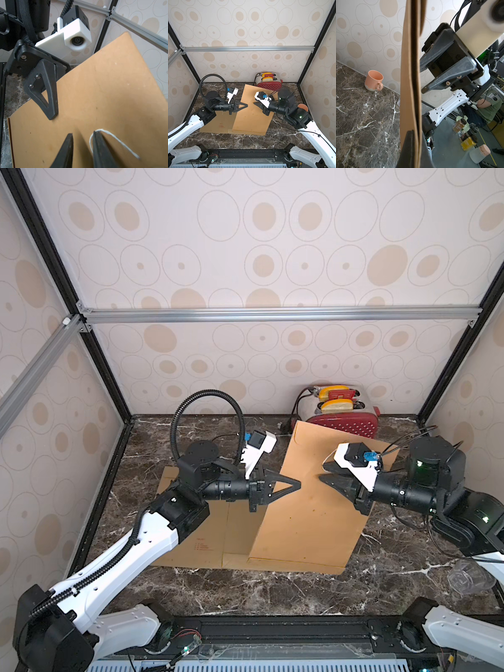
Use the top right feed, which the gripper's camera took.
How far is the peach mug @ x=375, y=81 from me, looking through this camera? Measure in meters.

The peach mug @ x=375, y=81 sits about 0.560 m away.

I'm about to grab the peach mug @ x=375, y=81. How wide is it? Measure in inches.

Around 4.1 in, I'd say.

